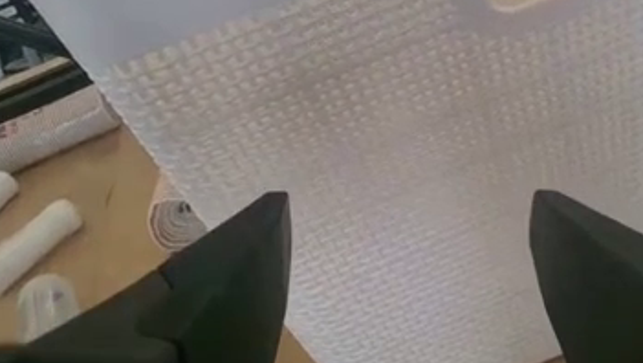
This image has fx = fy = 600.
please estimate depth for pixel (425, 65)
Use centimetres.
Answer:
Roughly 15.5 centimetres from the viewpoint.
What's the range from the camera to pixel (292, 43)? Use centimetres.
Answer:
About 14.6 centimetres.
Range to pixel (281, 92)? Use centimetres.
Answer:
Looks like 15.4 centimetres.
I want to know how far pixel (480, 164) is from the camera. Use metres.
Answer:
0.178 metres from the camera.
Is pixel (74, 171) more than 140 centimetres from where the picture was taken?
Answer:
nope
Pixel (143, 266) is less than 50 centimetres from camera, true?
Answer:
yep
